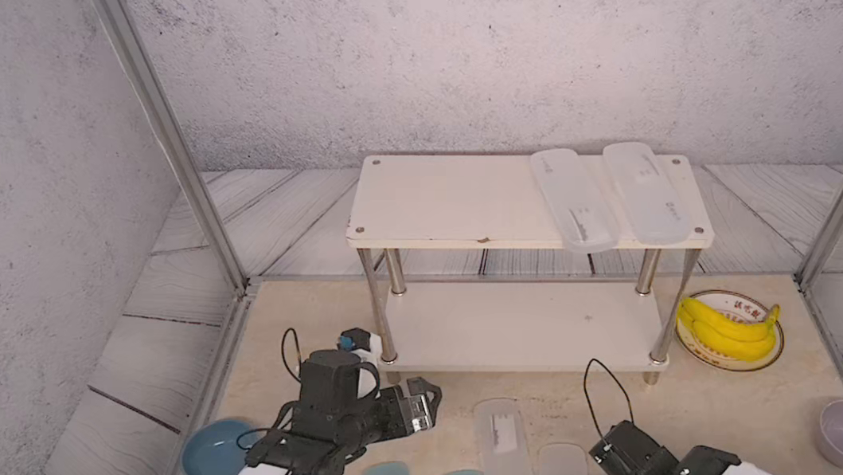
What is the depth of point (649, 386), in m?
1.069
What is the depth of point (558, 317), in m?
1.091
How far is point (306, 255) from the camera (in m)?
1.242
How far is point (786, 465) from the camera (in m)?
0.961
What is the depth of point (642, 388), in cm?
106.7
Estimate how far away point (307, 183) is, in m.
1.105
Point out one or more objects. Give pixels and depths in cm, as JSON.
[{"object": "yellow banana bunch", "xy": [729, 337], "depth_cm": 106.2}, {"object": "patterned round plate", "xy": [736, 307], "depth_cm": 117.2}]
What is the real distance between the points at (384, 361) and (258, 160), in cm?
42.5
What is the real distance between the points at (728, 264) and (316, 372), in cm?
94.4
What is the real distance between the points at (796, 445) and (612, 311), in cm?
37.4
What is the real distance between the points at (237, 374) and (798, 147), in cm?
108.8
